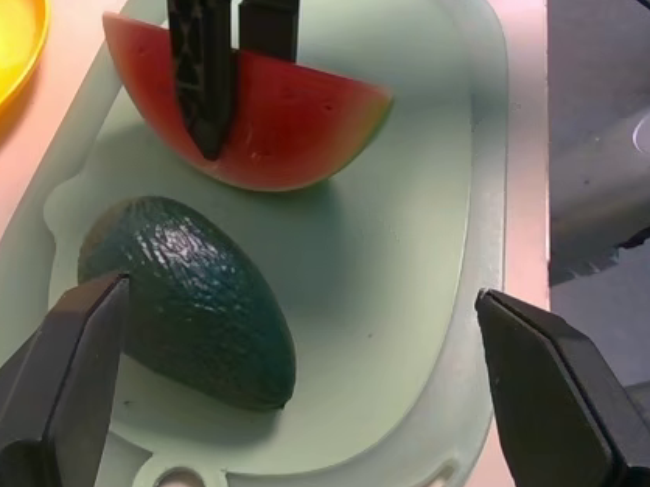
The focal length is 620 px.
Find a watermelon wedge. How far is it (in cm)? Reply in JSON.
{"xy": [304, 120], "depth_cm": 21.6}
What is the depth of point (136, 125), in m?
0.294
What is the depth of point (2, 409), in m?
0.082
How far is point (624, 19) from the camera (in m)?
1.287
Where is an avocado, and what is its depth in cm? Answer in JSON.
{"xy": [207, 321], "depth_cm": 18.8}
